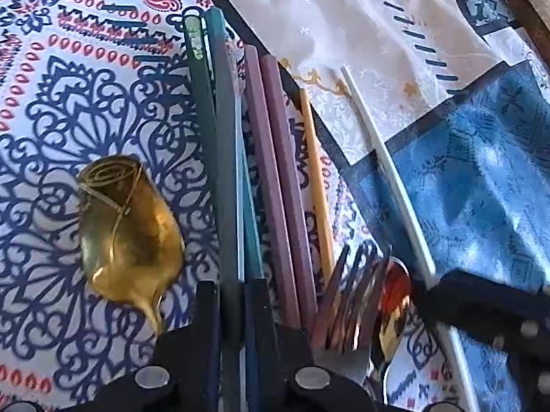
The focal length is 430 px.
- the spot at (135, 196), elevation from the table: 15 millimetres
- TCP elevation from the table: 16 millimetres
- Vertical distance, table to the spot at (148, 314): 0 millimetres
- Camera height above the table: 145 millimetres
